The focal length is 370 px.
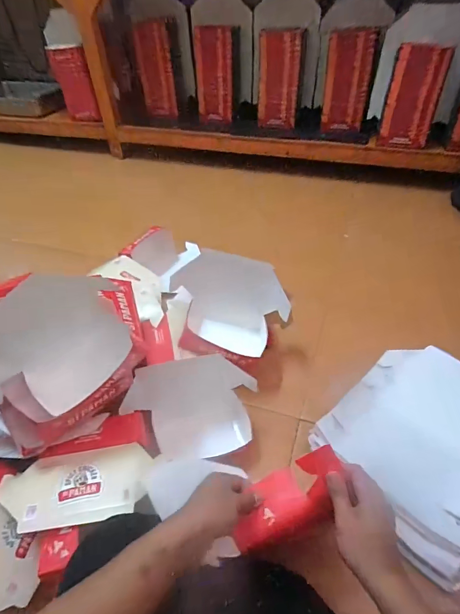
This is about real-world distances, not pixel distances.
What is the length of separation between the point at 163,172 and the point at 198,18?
0.729 metres

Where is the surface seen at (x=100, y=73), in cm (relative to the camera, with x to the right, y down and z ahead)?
(-64.6, -116.3, 183.0)

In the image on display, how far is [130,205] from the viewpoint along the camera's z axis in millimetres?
1842

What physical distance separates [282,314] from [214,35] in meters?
1.568

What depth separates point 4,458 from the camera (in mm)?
652

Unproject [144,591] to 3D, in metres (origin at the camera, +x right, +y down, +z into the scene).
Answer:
(-0.082, 0.273, 0.353)

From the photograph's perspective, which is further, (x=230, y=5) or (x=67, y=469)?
(x=230, y=5)

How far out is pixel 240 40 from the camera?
175.7 cm

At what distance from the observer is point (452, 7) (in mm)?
1316

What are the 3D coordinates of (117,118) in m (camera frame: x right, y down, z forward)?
(-0.610, -1.017, 1.987)

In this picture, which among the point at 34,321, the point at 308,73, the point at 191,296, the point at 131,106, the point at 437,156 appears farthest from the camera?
the point at 131,106

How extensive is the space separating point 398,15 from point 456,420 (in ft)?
4.932

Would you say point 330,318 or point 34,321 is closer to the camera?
point 34,321

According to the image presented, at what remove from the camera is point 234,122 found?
6.519ft

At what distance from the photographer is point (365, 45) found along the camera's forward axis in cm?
152.3

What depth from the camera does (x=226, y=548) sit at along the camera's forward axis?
18.59 inches

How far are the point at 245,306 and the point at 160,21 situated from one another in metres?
1.646

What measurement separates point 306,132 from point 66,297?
1.700 metres

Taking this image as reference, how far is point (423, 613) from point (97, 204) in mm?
1859

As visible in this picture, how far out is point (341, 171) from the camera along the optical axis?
1779 mm

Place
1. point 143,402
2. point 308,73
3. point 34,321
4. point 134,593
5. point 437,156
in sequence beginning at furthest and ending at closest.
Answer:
point 308,73 > point 437,156 > point 143,402 > point 34,321 > point 134,593

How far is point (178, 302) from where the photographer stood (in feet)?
3.191
